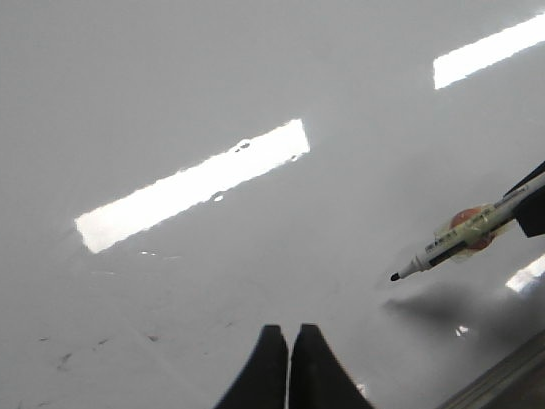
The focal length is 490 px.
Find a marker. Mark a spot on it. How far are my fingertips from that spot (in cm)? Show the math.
Where the fingertips would meet: pixel (287, 360), depth: about 11.6 cm
Marker: pixel (479, 227), depth: about 31.6 cm
Forward = object depth - fingertip depth = 31.6 - 11.6 = 20.0 cm
Right of the fingertips: about 12.2 cm
Down from the fingertips: about -2.8 cm
Distance = sqrt(forward^2 + right^2 + down^2) = sqrt(20.0^2 + 12.2^2 + (-2.8)^2) = 23.6 cm
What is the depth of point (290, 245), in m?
0.369
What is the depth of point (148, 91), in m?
0.393
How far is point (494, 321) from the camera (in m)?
0.380
